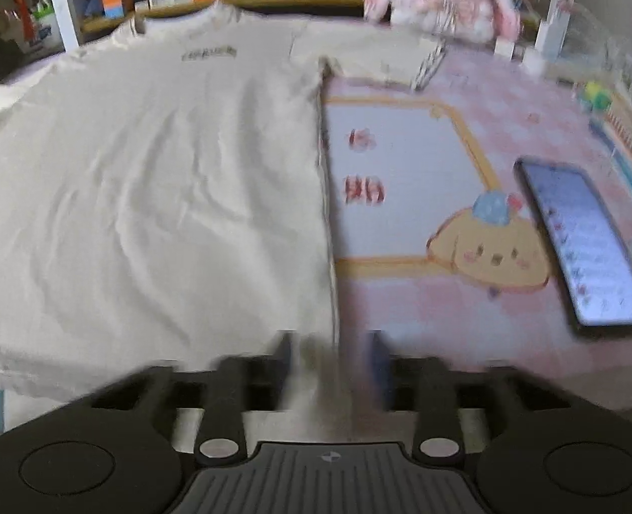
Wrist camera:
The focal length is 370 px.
camera to the phone at pixel (587, 241) distance pls
(in mm) Return JSON.
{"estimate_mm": 216}
What's the depth of the spot at (400, 153) in this frame (mm)? Return JSON.
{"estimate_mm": 289}
How far away does the cream T-shirt at pixel (140, 176) sit from the point where this was shot (mm)? Return JSON.
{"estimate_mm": 270}
Need to know if the spot at (541, 405) is further from the camera than the spot at (585, 52). Return JSON.
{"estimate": false}
If I'm looking through this camera, how far away is the spot at (447, 77) (mm)? Return JSON.
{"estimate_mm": 393}
Which sits in front relative to the camera, the spot at (257, 159) or the spot at (551, 391)? Return JSON.
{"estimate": "spot at (551, 391)"}
How far is the spot at (40, 390) from where the picture was taken (mm)? Return JSON.
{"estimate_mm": 163}
